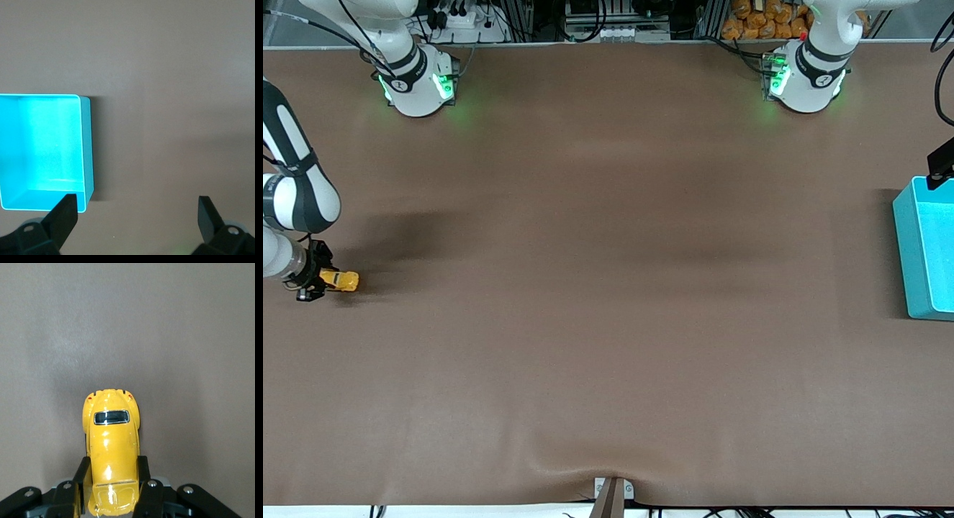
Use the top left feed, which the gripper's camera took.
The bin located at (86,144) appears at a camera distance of 22.8 in.
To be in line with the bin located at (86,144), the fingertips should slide 6.7 in left.
